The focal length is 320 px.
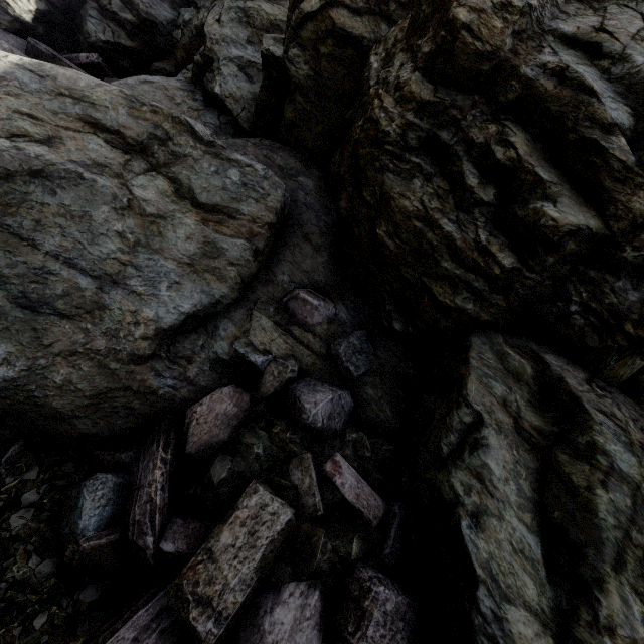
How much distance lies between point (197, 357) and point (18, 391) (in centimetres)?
160

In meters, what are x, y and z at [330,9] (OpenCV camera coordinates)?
(0.13, -4.57, 4.71)

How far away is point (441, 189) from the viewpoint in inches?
134

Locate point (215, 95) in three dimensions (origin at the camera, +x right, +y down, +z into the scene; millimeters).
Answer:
(-2209, -4721, 6699)

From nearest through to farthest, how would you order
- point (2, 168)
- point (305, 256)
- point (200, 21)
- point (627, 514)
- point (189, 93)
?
point (627, 514)
point (2, 168)
point (305, 256)
point (189, 93)
point (200, 21)

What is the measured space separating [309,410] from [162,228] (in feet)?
8.36

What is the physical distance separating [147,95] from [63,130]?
4.84 meters

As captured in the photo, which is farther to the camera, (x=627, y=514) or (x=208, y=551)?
(x=208, y=551)

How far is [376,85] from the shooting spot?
3.82 metres

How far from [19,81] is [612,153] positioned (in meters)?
5.37

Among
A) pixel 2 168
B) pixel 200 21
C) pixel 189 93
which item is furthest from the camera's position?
pixel 200 21

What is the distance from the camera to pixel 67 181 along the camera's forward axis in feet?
10.2

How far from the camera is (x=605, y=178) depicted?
9.06 ft

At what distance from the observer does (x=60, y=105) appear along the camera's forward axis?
3203mm

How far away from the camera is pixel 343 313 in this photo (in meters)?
4.29

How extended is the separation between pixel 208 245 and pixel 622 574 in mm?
4400

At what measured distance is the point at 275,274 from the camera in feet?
14.5

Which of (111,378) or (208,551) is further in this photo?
(111,378)

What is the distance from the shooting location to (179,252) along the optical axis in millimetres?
3637

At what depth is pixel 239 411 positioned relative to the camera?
138 inches

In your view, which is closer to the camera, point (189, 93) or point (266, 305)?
point (266, 305)

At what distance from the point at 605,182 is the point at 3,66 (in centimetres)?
557

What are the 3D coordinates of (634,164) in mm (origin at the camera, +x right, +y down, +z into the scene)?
(2604, -1312, 2684)
